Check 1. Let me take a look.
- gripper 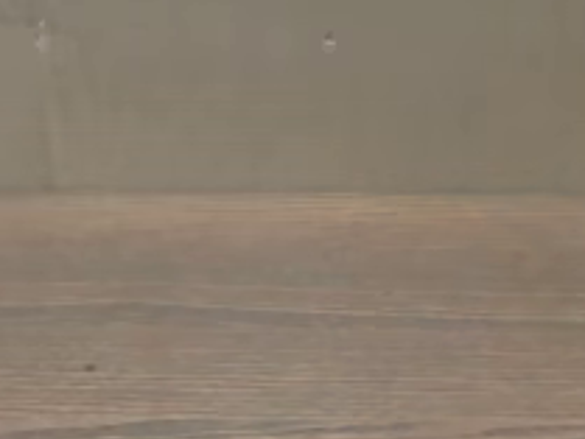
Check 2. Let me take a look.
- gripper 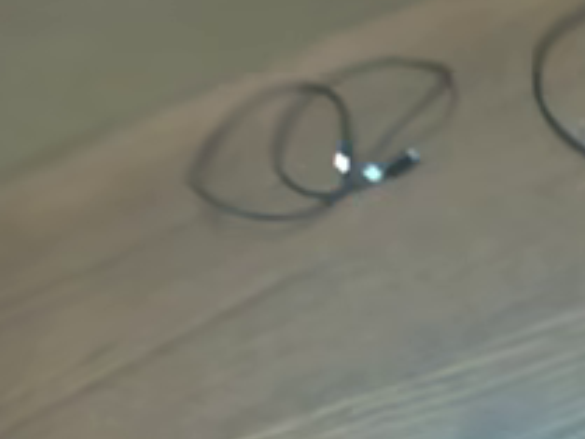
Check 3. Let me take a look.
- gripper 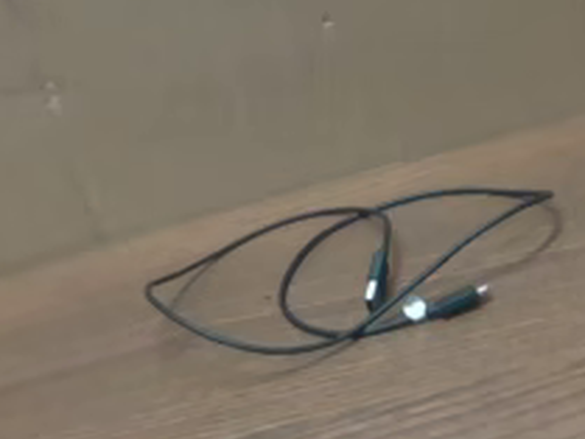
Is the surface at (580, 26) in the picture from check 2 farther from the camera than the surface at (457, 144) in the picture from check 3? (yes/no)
yes
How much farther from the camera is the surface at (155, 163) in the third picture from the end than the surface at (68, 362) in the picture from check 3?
120 mm
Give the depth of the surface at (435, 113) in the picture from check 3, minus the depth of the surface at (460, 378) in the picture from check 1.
181 mm
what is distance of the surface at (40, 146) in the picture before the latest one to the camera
878 mm
